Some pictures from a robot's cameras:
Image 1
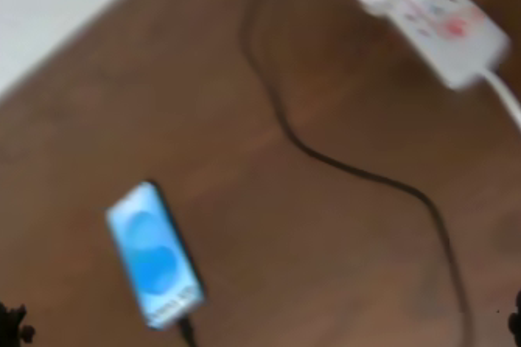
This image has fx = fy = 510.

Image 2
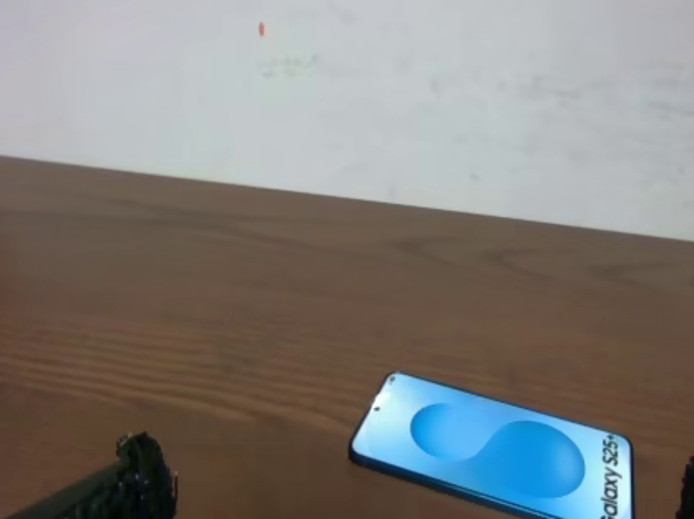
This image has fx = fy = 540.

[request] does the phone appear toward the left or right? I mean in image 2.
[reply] right
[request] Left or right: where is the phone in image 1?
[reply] left
